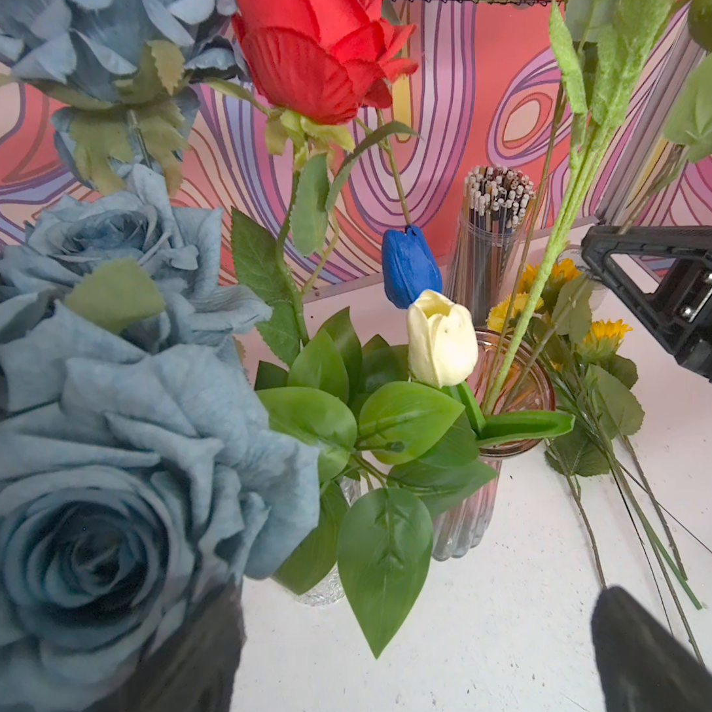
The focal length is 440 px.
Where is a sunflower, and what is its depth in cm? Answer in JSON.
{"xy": [606, 336], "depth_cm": 55.7}
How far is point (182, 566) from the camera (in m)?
0.087
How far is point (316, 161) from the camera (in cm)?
18.7
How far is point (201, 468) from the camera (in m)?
0.092
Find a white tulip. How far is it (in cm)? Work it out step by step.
Position in the image: (440, 322)
Opposite edges: (442, 295), (444, 386)
Span in the image = √((444 - 442)² + (386 - 295)²) = 91 px
Real span ≈ 3.9 cm
Distance = focal length · real span / span in the image = 440 · 3.9 / 91 = 18.9 cm
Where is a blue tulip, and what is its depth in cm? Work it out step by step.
Position in the image: (409, 267)
Opposite edges: (384, 271), (436, 262)
Span in the image = √((436 - 384)² + (271 - 262)²) = 53 px
Real span ≈ 2.9 cm
Distance = focal length · real span / span in the image = 440 · 2.9 / 53 = 24.1 cm
